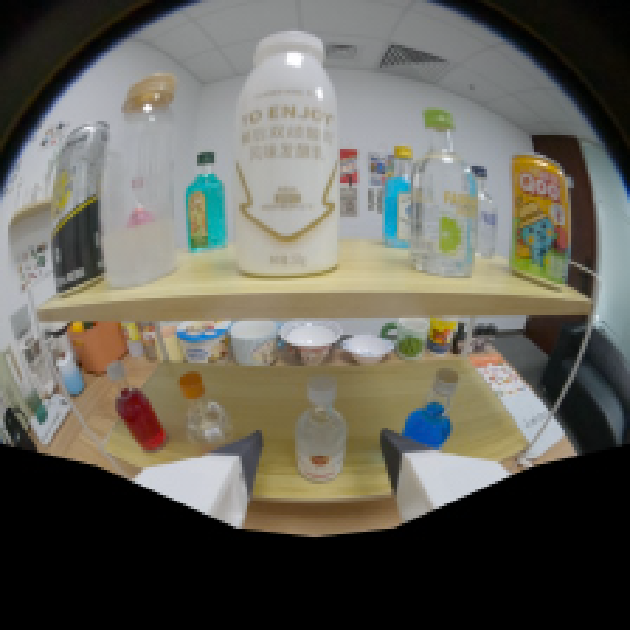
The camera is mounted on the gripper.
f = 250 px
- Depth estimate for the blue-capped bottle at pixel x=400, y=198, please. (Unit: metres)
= 0.182
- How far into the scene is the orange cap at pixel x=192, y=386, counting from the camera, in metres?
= 0.146
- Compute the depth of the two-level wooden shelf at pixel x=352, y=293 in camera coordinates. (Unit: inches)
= 3.5
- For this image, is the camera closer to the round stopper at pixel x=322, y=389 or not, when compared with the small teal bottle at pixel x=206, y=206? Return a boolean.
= True
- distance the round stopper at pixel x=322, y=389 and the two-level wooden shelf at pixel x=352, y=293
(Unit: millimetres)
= 77
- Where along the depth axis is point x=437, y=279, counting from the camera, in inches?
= 4.1
